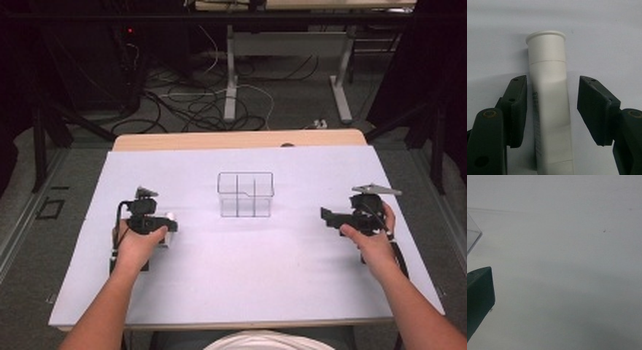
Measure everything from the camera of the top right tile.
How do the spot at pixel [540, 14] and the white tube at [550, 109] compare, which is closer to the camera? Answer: The white tube at [550, 109].
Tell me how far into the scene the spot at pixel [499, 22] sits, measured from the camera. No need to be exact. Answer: Roughly 11 cm.
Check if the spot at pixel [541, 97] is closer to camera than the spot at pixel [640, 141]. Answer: No.
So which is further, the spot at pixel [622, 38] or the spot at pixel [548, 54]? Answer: The spot at pixel [622, 38].
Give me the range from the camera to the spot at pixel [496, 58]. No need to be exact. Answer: Roughly 11 cm.
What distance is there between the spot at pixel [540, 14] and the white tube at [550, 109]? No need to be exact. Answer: Roughly 8 cm.
